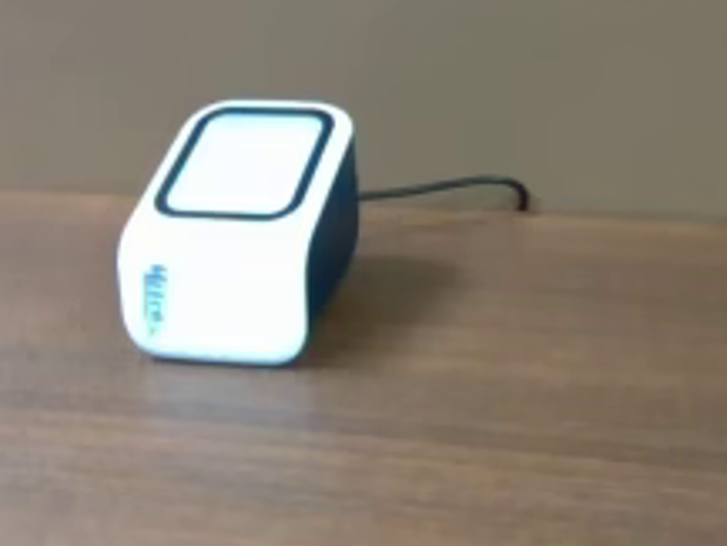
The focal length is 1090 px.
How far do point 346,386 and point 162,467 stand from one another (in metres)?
0.085

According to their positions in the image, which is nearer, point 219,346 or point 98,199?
point 219,346

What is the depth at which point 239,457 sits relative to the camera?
45.1cm

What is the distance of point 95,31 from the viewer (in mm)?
671

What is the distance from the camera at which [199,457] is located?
0.455 metres

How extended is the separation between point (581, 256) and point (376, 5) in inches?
7.09

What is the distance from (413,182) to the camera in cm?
65.2

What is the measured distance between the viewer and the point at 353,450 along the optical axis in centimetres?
44.6

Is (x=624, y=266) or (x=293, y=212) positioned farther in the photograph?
(x=624, y=266)

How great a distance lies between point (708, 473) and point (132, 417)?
0.795ft

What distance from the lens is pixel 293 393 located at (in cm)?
48.8

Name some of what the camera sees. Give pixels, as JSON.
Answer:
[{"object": "thin dark cable", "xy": [460, 182]}]

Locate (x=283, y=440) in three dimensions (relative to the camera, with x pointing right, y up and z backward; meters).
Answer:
(-0.030, -0.068, -0.457)

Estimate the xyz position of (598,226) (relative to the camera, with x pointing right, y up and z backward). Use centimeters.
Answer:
(13.4, 2.7, -60.6)

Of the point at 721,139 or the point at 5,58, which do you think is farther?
the point at 5,58

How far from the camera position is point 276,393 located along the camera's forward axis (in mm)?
489

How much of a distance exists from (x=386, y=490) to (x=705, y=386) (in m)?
0.145

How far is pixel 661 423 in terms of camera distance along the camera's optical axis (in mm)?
436
